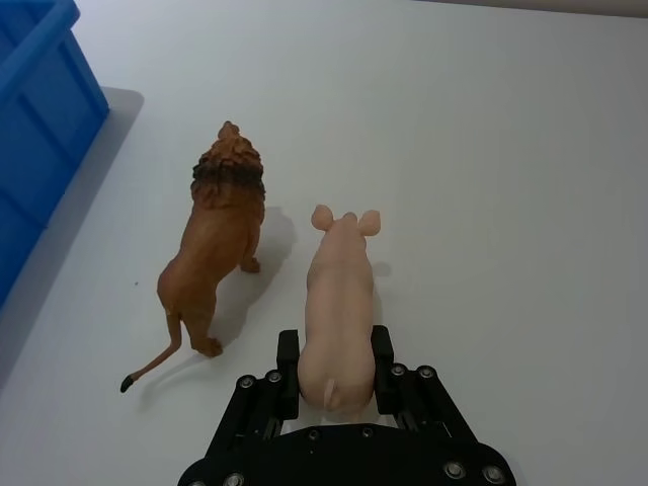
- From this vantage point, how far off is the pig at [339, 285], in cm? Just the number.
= 16.7
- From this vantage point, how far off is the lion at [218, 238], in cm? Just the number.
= 17.1
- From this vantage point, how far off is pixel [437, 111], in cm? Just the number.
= 28.2
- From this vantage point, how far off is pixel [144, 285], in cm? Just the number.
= 21.2
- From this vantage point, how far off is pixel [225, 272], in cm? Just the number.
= 17.6
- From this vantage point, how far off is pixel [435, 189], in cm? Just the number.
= 24.8
